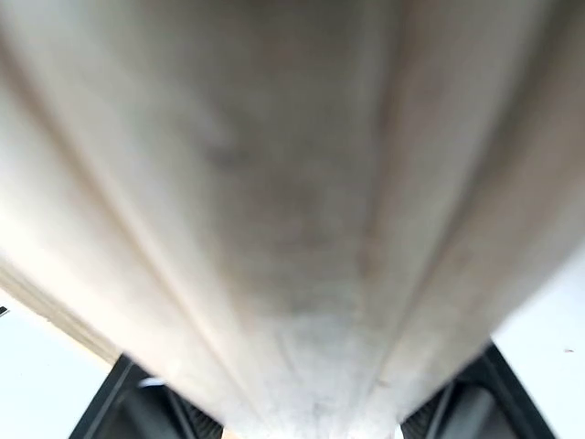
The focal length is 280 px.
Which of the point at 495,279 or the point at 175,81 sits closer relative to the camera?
the point at 175,81

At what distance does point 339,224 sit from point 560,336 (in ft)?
0.975

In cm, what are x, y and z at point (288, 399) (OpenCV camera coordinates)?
(-0.3, 3.6, 6.3)

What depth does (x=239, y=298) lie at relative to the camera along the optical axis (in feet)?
0.160

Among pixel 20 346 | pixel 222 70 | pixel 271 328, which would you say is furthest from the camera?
pixel 20 346

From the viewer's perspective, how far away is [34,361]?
0.352 m

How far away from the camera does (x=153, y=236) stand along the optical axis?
0.041 m

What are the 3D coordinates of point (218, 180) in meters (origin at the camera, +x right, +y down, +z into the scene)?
(-0.011, -0.007, 0.034)

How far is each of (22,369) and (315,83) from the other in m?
0.506

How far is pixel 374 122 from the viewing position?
0.105 ft

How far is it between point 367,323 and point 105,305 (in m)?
0.047

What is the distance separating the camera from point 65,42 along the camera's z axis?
0.033 meters

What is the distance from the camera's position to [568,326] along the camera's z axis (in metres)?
0.237

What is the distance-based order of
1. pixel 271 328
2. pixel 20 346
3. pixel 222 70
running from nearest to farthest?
pixel 222 70
pixel 271 328
pixel 20 346

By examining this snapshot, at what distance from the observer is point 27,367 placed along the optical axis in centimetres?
34.6

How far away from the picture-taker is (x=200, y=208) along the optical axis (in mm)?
37

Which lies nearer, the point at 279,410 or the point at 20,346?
the point at 279,410

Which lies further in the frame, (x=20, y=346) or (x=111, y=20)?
(x=20, y=346)

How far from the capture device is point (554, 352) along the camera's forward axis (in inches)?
8.69

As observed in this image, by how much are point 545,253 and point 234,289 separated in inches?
2.21

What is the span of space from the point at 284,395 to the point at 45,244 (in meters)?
0.053

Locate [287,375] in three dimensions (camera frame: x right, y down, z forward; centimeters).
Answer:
(-0.3, 2.9, 5.8)
